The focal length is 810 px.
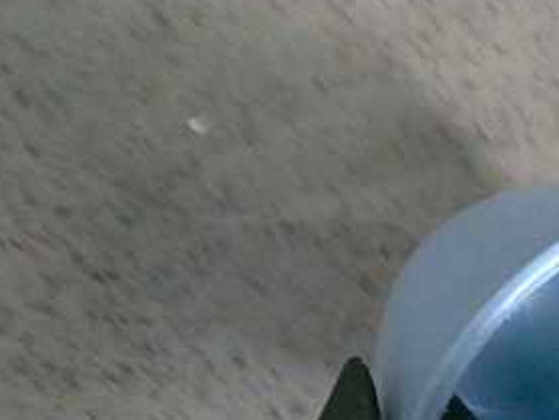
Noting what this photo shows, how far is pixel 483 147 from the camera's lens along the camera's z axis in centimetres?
21.9

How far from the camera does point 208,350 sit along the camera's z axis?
0.611 feet

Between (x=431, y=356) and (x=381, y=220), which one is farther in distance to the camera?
(x=381, y=220)

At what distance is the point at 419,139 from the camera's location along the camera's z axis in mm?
212

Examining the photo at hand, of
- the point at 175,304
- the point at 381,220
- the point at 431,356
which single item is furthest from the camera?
the point at 381,220

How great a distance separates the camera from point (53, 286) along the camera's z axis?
0.575ft

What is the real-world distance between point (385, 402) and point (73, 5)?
12.8cm

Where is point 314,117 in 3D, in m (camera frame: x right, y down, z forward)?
(0.009, -0.023, 0.201)

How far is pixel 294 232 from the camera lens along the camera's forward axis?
19.7 centimetres

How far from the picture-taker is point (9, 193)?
0.174 metres

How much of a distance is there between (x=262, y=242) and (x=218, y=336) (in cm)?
2.5

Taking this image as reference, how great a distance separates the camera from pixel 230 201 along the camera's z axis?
192mm

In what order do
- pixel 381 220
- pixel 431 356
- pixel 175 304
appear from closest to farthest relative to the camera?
pixel 431 356
pixel 175 304
pixel 381 220

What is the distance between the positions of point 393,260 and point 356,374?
0.112 meters

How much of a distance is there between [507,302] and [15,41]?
0.137 metres

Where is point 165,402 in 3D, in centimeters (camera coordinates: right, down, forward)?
(-2.6, 4.4, 18.2)

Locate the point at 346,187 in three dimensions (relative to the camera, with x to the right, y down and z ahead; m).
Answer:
(0.017, -0.005, 0.203)

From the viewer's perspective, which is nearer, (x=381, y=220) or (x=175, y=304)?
(x=175, y=304)

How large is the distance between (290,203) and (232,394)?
0.157 ft

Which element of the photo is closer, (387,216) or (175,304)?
(175,304)

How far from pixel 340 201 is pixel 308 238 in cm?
1.3

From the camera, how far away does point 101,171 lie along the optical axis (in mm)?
181

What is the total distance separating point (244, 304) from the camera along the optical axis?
0.625 feet
